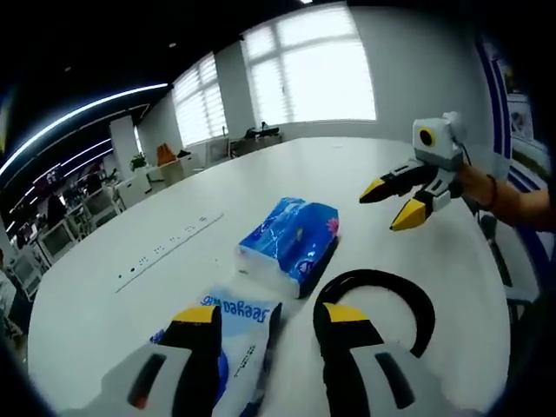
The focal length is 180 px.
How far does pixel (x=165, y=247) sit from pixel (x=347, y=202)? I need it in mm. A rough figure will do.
391
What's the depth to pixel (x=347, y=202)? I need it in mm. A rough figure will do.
374
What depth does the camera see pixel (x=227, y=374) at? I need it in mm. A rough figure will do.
104
